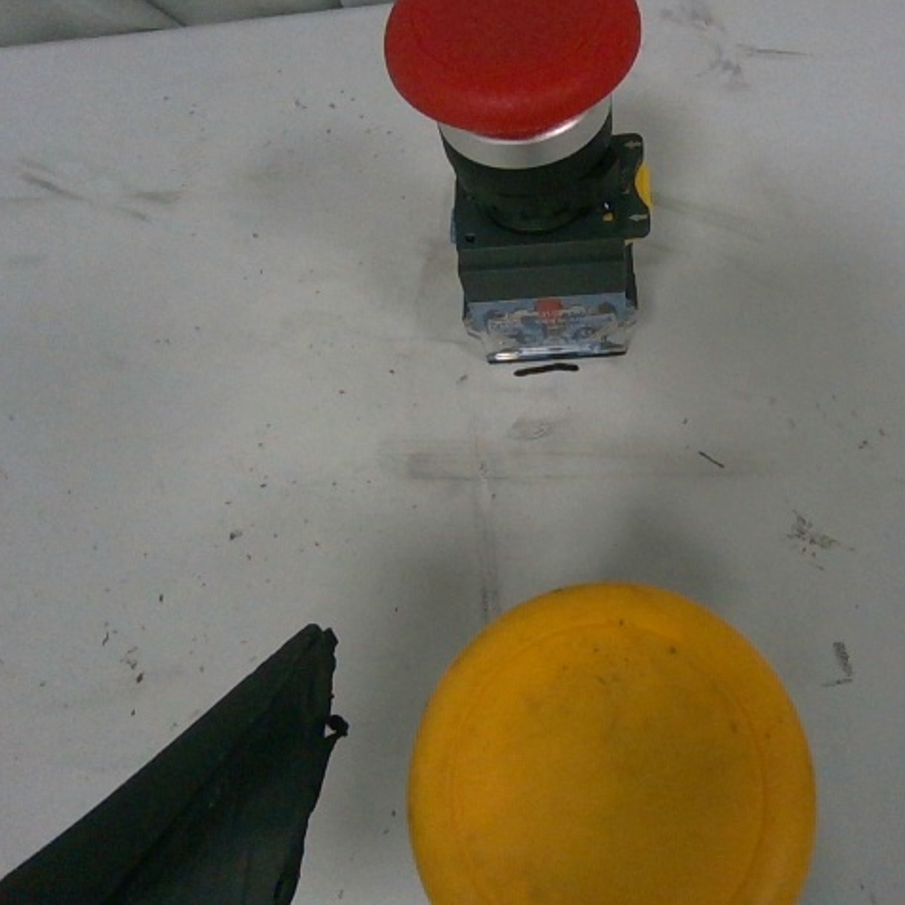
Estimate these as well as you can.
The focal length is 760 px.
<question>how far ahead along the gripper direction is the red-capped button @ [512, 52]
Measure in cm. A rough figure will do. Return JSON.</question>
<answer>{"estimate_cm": 5}</answer>
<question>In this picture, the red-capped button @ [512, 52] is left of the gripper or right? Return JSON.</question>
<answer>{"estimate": "left"}</answer>
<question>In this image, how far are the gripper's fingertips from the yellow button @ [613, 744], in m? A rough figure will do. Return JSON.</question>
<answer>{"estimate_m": 0.03}</answer>
